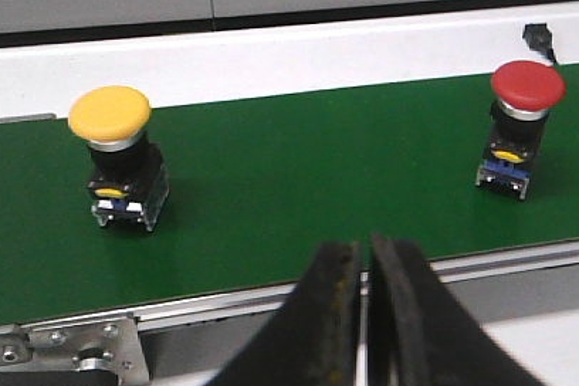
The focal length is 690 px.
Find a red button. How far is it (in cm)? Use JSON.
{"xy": [527, 85], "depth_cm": 35.9}
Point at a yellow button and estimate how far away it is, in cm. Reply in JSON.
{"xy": [111, 114], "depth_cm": 33.6}
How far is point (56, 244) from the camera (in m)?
0.371
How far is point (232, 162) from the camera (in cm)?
42.1
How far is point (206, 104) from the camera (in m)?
0.459
